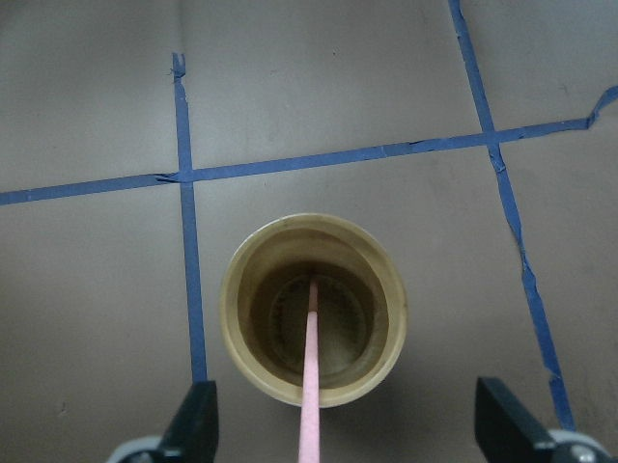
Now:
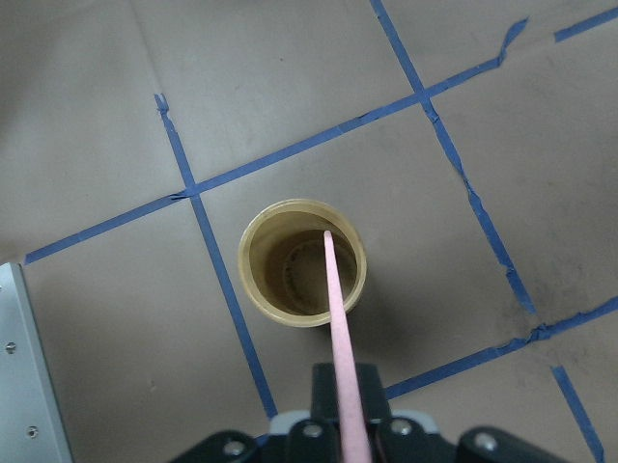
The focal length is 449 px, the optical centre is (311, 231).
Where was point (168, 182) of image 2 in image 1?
[159, 159]
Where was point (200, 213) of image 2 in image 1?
[187, 206]
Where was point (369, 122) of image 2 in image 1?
[421, 152]
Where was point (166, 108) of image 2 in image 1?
[182, 72]
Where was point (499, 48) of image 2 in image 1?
[591, 109]
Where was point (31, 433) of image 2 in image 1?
out of view
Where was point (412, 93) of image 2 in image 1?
[480, 132]
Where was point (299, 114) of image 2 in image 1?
[340, 120]
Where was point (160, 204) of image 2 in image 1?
[142, 181]
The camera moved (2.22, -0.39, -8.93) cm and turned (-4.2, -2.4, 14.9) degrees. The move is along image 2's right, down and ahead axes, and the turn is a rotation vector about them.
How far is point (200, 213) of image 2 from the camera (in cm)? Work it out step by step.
Same point in image 1: (187, 206)
Lens distortion: small
Corrected for the turn = (187, 206) rotated by (4.2, 2.4, -14.9) degrees = (200, 204)
Disparity in y = 204 - 213 = -9 px, too small to triangulate
Estimated depth: about 43.4 cm
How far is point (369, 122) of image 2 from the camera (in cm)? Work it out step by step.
Same point in image 1: (421, 152)
Lens distortion: small
Corrected for the turn = (421, 152) rotated by (4.2, 2.4, -14.9) degrees = (414, 88)
Disparity in x = 414 - 369 = 45 px
Pixels from centre = 414 - 311 = 103 px
Depth = (focal length * move right - pixels from centre * move ahead) / disparity = (449 * 2.22 - 103 * (-8.93)) / 45 = (996.78 - (-919.79)) / 45 = 1916.57 / 45 = 42.6 cm
